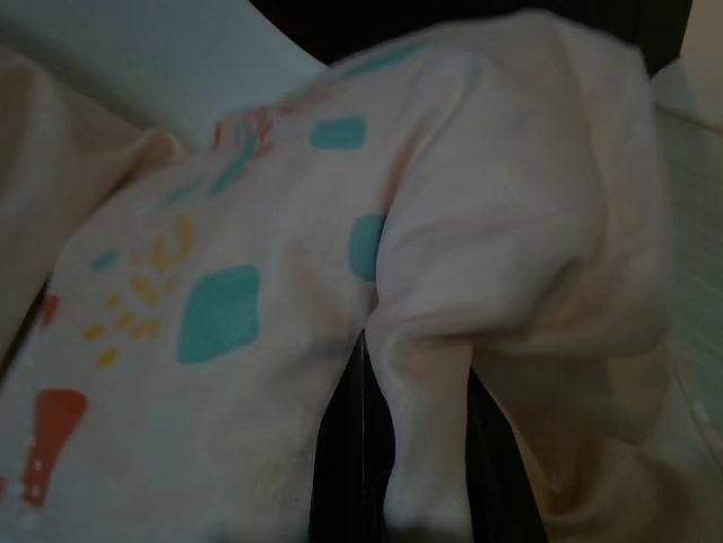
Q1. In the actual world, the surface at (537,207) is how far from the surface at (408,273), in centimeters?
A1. 2.8

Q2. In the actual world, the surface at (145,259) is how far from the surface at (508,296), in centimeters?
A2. 13.6

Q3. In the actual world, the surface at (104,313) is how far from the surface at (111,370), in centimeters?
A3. 3.3

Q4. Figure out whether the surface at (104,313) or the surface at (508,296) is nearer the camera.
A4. surface at (508,296)

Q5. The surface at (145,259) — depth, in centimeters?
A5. 16.6

